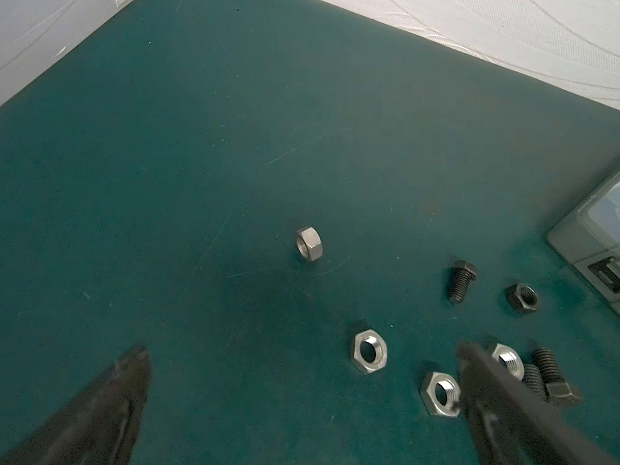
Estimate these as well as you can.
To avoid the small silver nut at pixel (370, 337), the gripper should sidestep left.
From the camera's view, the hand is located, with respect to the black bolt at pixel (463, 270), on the left.
